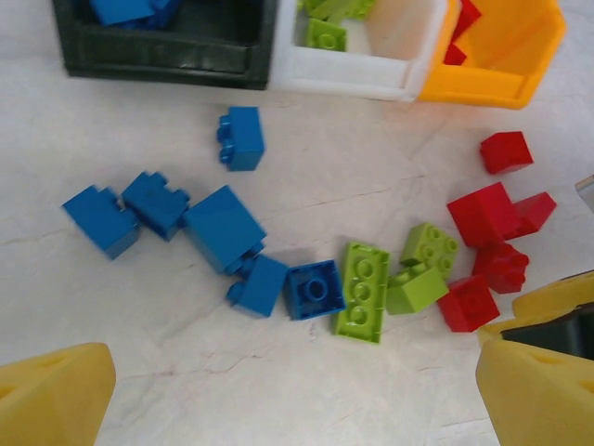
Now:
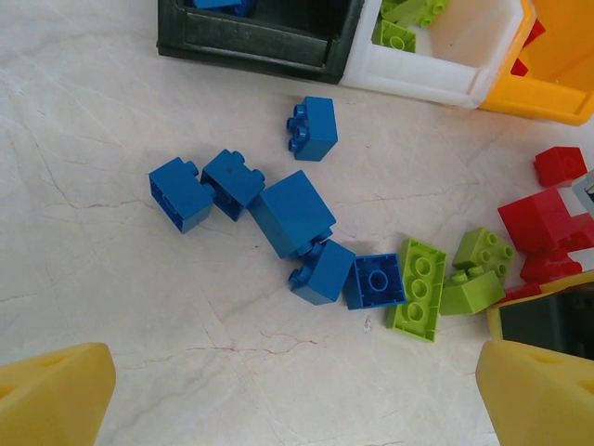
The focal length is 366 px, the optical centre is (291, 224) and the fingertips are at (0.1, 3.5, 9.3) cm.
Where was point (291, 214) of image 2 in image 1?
[217, 232]
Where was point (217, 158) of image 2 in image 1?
[135, 182]
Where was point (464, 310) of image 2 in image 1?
[407, 310]
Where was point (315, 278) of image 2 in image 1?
[246, 295]
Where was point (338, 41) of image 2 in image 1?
[257, 47]
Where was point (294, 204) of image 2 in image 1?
[220, 222]
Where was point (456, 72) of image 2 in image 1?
[386, 68]
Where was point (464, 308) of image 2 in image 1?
[407, 308]
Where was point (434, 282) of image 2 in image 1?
[379, 283]
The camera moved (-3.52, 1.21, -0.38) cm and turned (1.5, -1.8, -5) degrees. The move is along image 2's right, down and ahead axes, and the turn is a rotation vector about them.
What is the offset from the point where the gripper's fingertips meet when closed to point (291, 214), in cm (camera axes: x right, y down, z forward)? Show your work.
In image 1: (217, 232)
Lens distortion: small
Corrected for the turn = (217, 232) rotated by (-1.5, 1.8, 5) degrees = (228, 236)
Parallax in x = 228 - 291 = -63 px
Pixels from centre = 228 - 291 = -63 px
Depth = (focal length × move right - pixels from centre × move ahead) / parallax = (366 × (-3.52) - (-63) × (-0.38)) / (-63) = (-1288.32 - 23.94) / (-63) = -1312.26 / (-63) = 20.8 cm
Right of the camera = (x - centre x) × depth / focal length = (291 - 291) × 20.8 / 366 = 0.0 cm
Down from the camera = (y - centre y) × depth / focal length = (214 - 224) × 20.8 / 366 = -0.6 cm
From the fingertips = (right, down, depth) - fingertips = (0.0, -0.6, 20.8) - (0.1, 3.5, 9.3) = (-0.1, -4.1, 11.5) cm
Would the fingertips close on that exact spot? no
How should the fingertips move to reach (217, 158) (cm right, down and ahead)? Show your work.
In image 1: (135, 182)
Lens distortion: small
Corrected for the turn = (135, 182) rotated by (-1.5, 1.8, 5) degrees = (153, 179)
Parallax in x = 153 - 217 = -64 px
Pixels from centre = 153 - 291 = -138 px
Depth = (focal length × move right - pixels from centre × move ahead) / parallax = (366 × (-3.52) - (-138) × (-0.38)) / (-64) = (-1288.32 - 52.44) / (-64) = -1340.76 / (-64) = 20.9 cm
Right of the camera = (x - centre x) × depth / focal length = (217 - 291) × 20.9 / 366 = -4.2 cm
Down from the camera = (y - centre y) × depth / focal length = (158 - 224) × 20.9 / 366 = -3.8 cm
From the fingertips = (right, down, depth) - fingertips = (-4.2, -3.8, 20.9) - (0.1, 3.5, 9.3) = (-4.3, -7.3, 11.6) cm
Would the fingertips close on that exact spot? no
